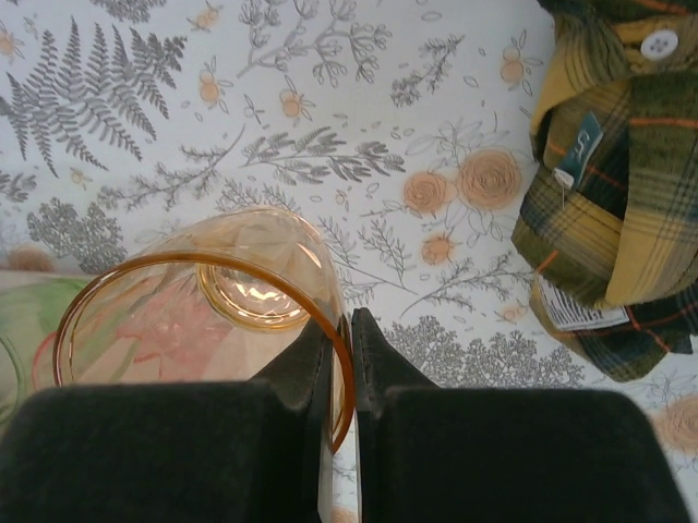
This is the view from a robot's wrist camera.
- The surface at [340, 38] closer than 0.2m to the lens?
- no
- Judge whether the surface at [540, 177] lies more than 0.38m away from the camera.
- no
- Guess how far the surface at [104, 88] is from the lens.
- 0.299m
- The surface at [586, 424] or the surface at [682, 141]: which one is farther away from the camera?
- the surface at [682, 141]
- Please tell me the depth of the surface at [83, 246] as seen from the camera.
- 0.331m
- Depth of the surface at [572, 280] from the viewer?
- 0.218m
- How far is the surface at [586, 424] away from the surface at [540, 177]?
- 0.217m
